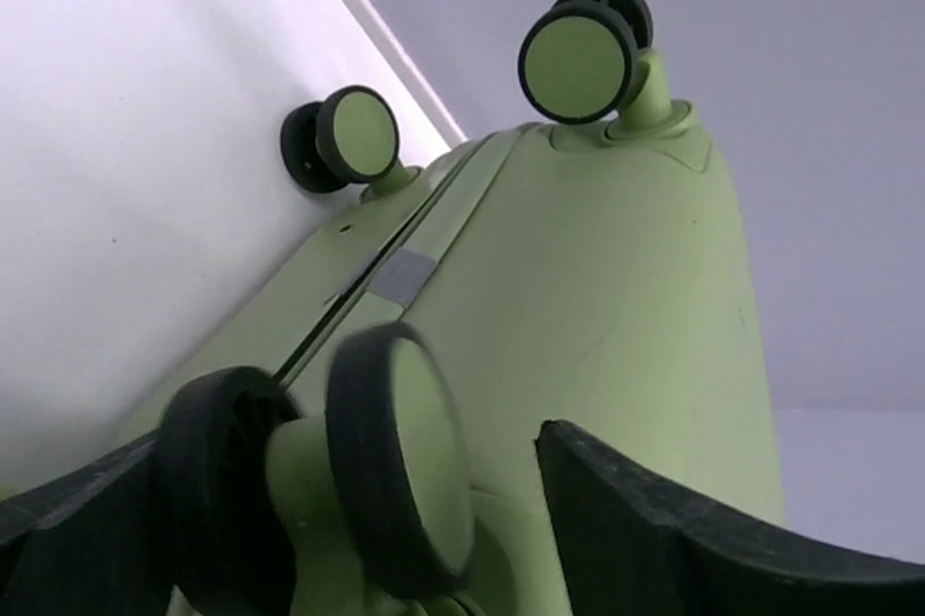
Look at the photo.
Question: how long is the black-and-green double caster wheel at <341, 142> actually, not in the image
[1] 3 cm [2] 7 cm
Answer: 2

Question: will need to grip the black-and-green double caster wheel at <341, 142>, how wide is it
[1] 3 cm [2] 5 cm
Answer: 2

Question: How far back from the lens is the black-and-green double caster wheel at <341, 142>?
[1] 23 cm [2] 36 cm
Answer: 2

